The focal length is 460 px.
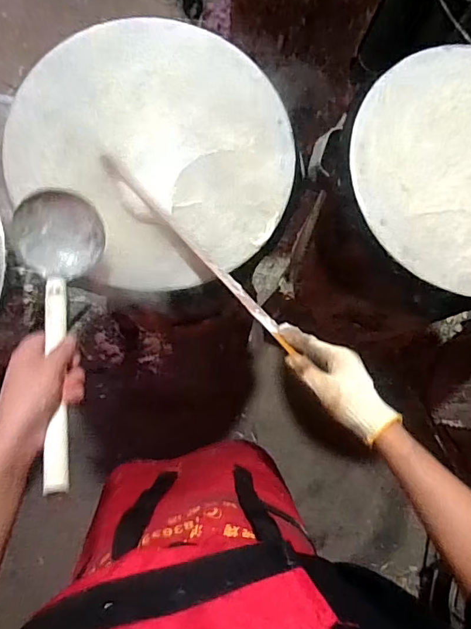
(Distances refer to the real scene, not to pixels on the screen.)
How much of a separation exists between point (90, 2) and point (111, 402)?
1288mm

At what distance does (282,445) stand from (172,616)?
1152 mm

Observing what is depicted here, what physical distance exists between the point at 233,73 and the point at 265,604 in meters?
0.640

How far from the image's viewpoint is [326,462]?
1.411m

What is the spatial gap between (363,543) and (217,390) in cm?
66.8

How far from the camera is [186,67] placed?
657 mm

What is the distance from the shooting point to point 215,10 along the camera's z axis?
3.595 feet

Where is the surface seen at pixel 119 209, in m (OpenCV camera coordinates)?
(-0.151, -0.134, 0.616)

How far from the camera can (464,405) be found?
0.976 m

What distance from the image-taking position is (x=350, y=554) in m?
1.382

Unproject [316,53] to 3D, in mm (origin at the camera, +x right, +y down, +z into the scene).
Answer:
(152, -484, 890)

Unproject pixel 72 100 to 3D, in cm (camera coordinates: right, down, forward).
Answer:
(-21.2, -27.8, 63.5)

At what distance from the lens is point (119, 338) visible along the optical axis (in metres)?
1.433

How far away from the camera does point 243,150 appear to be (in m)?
0.646

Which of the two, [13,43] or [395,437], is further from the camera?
[13,43]

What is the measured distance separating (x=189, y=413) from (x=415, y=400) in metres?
0.642

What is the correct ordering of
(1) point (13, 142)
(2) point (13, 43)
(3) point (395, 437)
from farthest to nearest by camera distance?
(2) point (13, 43) > (1) point (13, 142) > (3) point (395, 437)

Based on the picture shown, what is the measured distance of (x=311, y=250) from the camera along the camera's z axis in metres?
0.964

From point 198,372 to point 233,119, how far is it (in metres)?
0.849

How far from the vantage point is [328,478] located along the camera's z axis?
1.406 meters

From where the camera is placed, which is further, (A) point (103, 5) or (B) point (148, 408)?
(A) point (103, 5)

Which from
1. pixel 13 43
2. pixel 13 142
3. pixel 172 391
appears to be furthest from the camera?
pixel 13 43

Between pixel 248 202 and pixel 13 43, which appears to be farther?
pixel 13 43
